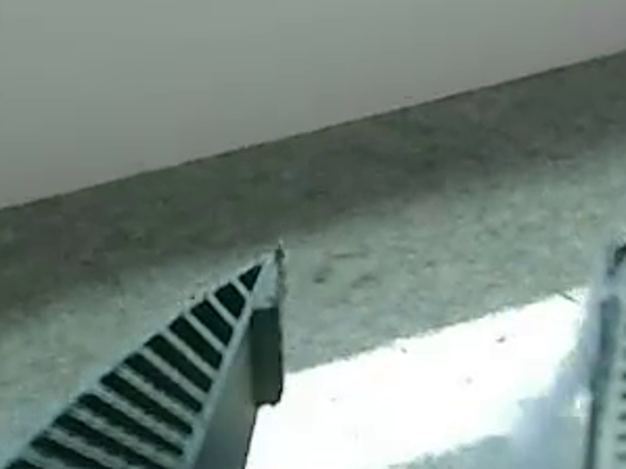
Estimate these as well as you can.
Which lies at a shorter distance from the camera: the surface at <593, 21> or the surface at <7, 262>?
The surface at <7, 262>
What's the depth of the surface at <206, 38> in this frame? Answer in metres.
0.530 m
Q: distance between the surface at <206, 38> and the surface at <524, 53>? Answer in metres.
0.206 m
How far from the surface at <7, 262> is the surface at <93, 105>? Answer in metres.
0.099 m
Say the depth of the surface at <93, 105>. Answer in metres.
0.533 m
Range to the surface at <109, 191>? Answer in metres.
0.550 m
depth of the surface at <524, 53>
Answer in metres.
0.594 m
